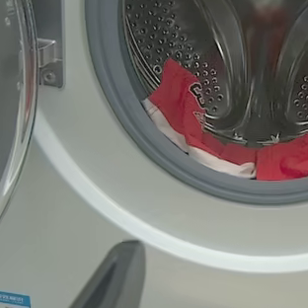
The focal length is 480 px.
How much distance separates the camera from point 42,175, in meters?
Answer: roughly 0.49 m
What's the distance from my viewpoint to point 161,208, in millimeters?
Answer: roughly 494 mm
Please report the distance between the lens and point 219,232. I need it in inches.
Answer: roughly 19 in
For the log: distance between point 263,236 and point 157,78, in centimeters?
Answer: roughly 19 cm
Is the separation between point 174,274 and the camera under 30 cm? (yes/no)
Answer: no
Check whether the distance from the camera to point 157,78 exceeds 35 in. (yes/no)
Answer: no
